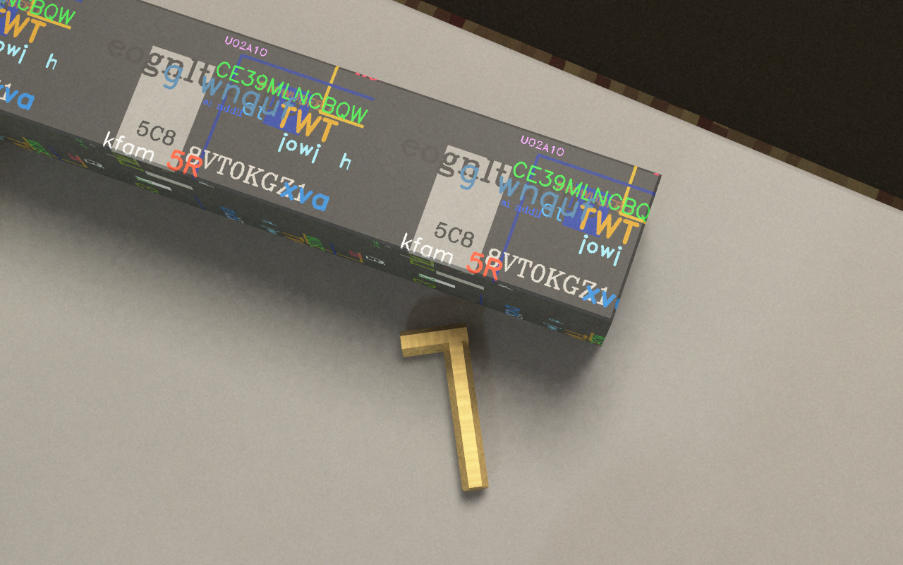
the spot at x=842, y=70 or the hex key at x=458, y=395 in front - the hex key at x=458, y=395
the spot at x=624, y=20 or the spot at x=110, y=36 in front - the spot at x=110, y=36
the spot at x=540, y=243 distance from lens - 18.1 in
